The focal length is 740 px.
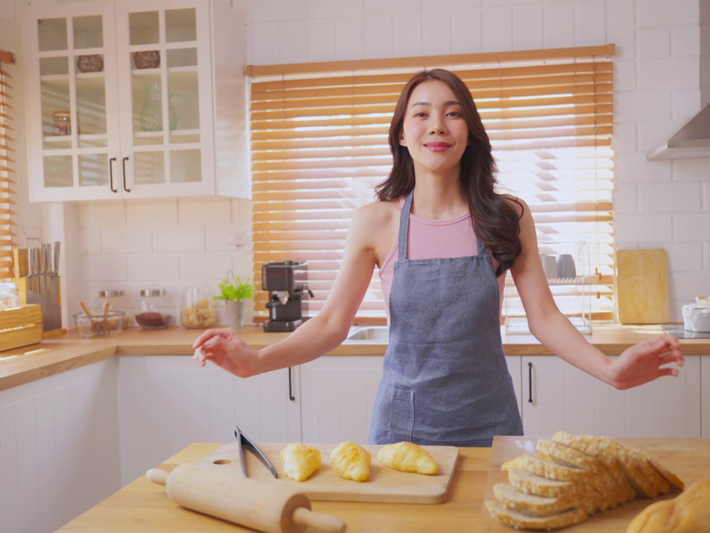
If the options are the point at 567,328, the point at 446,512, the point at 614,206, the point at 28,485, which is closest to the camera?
the point at 446,512

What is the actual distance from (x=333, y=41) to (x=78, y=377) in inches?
73.4

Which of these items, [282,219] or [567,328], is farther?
[282,219]

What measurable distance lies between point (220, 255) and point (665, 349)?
8.61ft

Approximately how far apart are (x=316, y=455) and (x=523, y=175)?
2331 mm

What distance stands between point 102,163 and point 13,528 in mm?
1595

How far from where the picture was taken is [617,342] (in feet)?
8.89

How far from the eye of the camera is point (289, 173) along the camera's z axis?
357cm

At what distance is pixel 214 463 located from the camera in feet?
4.43

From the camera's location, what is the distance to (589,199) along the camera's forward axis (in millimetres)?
3289

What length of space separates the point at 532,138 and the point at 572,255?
61cm

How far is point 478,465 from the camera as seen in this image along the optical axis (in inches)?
52.4

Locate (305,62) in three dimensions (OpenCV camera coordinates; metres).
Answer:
(-0.23, -0.97, 3.53)

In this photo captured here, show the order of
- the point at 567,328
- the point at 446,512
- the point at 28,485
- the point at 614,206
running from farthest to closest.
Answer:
1. the point at 614,206
2. the point at 28,485
3. the point at 567,328
4. the point at 446,512

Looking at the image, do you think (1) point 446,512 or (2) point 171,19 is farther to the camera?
(2) point 171,19

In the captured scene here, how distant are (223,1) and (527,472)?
3038 mm

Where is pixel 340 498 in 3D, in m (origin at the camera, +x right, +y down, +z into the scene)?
(-0.02, 0.37, 1.19)

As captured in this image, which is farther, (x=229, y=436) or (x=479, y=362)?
(x=229, y=436)

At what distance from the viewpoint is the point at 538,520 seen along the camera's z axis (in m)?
1.00

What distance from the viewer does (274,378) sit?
3.01 metres

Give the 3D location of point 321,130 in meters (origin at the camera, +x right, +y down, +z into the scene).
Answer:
(-0.16, -0.64, 3.53)

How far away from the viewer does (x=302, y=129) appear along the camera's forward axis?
3.55 meters

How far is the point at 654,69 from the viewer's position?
3204 mm
